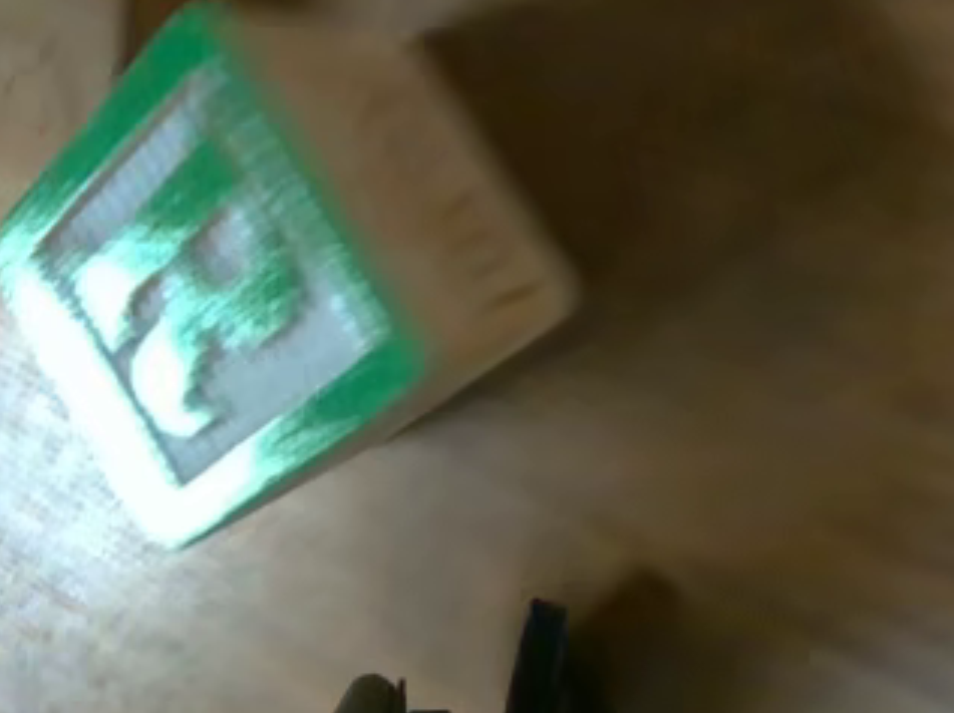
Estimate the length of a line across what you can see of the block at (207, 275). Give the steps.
Actual span: about 4.2 cm
Endpoints: (52, 379), (458, 108)
Apparent span = sqrt((458 - 52)^2 + (379 - 108)^2) = 488 px
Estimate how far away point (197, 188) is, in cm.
7.0
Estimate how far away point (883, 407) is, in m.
0.08
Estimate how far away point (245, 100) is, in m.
0.07
